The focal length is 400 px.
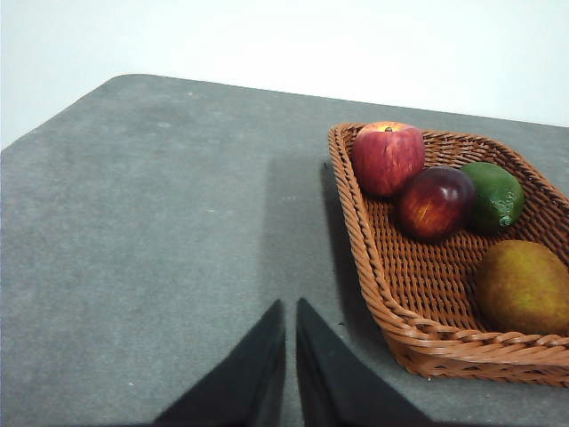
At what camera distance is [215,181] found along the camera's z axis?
16.31 inches

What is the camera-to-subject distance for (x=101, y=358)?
0.753 feet

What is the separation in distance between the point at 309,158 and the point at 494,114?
1.444 ft

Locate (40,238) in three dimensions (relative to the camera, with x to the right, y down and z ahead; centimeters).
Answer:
(-19.0, 1.9, 30.7)

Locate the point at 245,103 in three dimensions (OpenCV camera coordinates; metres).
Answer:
(-0.071, -0.173, 0.633)

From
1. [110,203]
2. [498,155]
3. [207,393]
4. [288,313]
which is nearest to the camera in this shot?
[207,393]

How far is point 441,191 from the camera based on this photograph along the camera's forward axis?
321mm

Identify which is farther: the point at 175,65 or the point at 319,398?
the point at 175,65

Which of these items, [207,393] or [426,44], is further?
[426,44]

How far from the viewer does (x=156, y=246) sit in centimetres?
31.6

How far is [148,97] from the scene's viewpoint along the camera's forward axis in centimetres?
60.3

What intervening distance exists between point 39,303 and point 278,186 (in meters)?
0.24

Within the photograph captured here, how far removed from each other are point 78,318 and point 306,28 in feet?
1.85

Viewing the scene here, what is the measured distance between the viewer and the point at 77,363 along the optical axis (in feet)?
0.74

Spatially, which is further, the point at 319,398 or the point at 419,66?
the point at 419,66

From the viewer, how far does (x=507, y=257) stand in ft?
0.87

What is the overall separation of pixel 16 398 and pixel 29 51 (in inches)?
25.32

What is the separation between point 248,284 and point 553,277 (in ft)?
0.66

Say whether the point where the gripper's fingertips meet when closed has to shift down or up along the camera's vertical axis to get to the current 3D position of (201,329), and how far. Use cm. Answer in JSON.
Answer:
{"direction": "down", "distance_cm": 4.3}

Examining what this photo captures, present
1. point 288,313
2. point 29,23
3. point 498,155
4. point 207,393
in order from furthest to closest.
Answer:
point 29,23 > point 498,155 > point 288,313 > point 207,393

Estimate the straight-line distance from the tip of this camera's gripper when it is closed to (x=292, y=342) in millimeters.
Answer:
139

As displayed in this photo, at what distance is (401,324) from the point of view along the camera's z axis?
19.8cm

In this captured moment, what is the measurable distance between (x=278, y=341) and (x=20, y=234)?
294 mm

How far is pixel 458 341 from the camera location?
0.643 ft

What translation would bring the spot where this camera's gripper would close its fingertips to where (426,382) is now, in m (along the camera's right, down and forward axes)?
(0.079, 0.071, 0.118)

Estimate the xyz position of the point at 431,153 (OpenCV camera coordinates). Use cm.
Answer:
(15.2, -6.5, 43.8)

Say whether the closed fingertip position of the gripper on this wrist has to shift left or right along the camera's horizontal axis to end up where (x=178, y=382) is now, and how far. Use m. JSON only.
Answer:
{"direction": "left", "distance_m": 0.063}
